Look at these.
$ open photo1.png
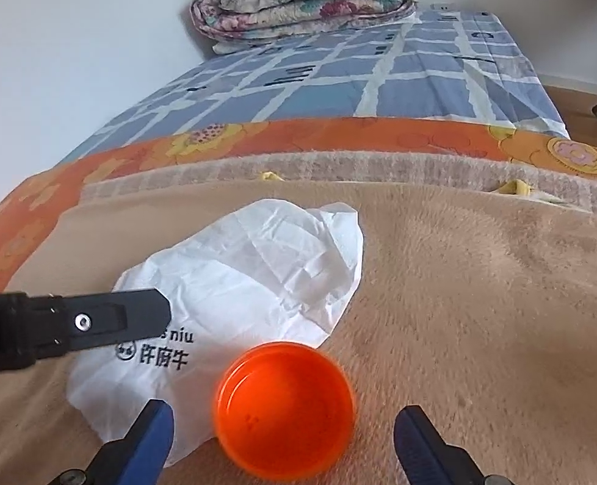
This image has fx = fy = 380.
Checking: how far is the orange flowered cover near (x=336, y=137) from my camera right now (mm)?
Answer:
351 mm
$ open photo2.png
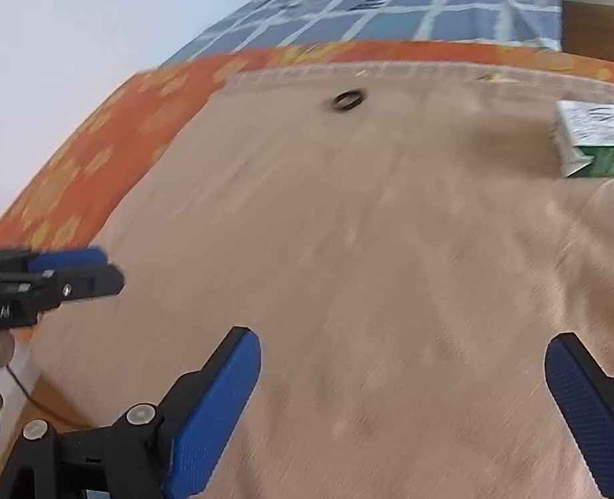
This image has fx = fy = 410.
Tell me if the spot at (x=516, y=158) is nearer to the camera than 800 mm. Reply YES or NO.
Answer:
YES
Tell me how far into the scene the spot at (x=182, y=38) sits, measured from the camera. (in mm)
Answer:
1088 mm
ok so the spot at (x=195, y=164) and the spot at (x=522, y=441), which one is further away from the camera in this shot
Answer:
the spot at (x=195, y=164)
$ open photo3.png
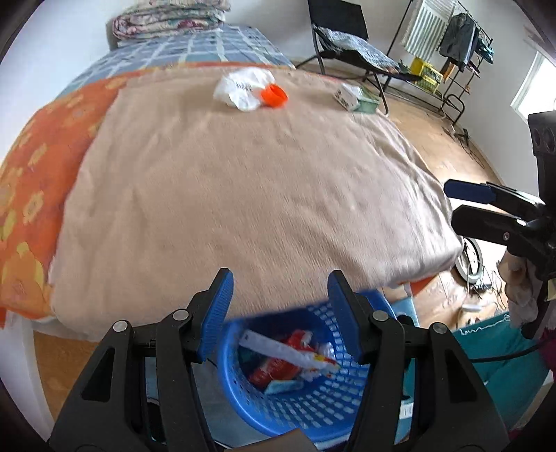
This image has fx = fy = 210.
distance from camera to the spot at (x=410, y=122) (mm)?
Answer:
1384 mm
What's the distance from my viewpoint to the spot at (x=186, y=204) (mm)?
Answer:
219 mm
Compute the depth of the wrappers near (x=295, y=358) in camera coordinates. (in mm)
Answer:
339 mm
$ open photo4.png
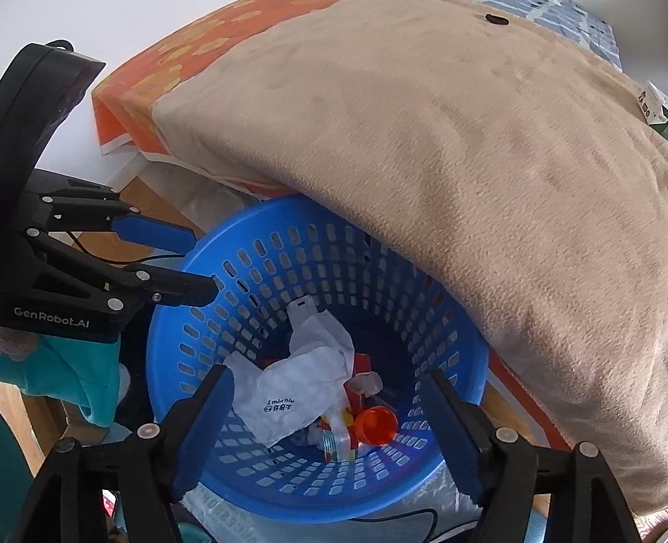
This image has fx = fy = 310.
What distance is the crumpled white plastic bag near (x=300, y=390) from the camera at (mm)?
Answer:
312 mm
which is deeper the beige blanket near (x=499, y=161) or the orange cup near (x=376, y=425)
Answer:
the orange cup
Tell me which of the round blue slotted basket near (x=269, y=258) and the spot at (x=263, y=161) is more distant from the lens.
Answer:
the round blue slotted basket near (x=269, y=258)
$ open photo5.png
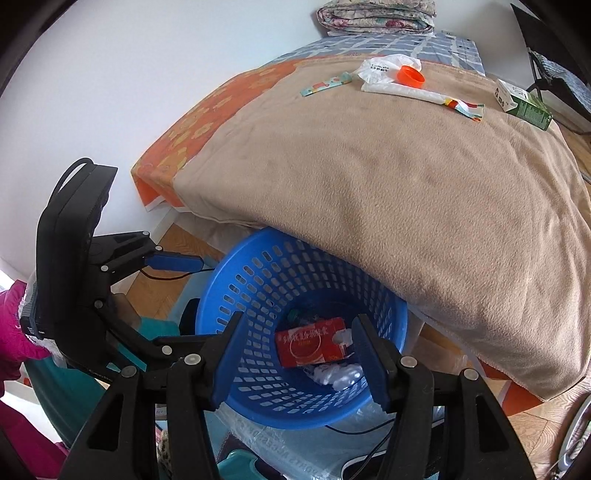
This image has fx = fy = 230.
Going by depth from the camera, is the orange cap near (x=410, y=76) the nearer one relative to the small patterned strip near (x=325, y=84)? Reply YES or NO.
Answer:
YES
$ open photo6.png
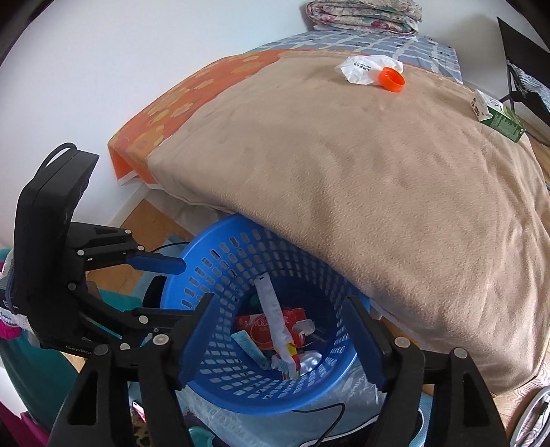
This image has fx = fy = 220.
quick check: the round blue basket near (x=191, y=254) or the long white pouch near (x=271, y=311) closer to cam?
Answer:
the round blue basket
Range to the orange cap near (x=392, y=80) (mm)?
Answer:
291 mm
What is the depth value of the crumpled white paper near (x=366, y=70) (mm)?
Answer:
309 mm
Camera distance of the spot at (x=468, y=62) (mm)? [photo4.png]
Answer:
245 mm
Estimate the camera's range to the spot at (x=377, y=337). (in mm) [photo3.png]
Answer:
68 mm
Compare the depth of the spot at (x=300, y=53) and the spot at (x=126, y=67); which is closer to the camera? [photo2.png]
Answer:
the spot at (x=300, y=53)
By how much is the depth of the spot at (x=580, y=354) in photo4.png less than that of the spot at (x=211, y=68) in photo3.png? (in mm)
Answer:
281 mm
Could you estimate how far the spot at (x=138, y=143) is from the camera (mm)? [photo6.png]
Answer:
455 mm
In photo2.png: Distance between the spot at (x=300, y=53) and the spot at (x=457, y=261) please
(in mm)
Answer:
526 mm
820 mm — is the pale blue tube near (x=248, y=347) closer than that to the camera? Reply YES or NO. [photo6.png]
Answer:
YES
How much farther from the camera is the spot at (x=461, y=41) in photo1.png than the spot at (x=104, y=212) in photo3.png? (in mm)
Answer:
519 mm
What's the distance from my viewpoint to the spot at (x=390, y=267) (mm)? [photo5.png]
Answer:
174 mm
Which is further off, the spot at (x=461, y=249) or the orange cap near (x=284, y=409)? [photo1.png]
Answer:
the spot at (x=461, y=249)
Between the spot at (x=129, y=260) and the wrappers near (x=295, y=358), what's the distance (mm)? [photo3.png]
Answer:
328 mm
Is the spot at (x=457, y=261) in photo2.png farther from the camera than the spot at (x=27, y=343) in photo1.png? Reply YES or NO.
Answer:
YES
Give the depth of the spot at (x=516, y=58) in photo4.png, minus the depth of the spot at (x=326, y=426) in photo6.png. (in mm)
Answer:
-40 mm
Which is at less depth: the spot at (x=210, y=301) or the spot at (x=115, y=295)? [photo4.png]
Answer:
the spot at (x=115, y=295)
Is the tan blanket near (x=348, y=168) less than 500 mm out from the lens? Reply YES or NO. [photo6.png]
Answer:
YES
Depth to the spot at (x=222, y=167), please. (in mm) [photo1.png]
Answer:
306 mm
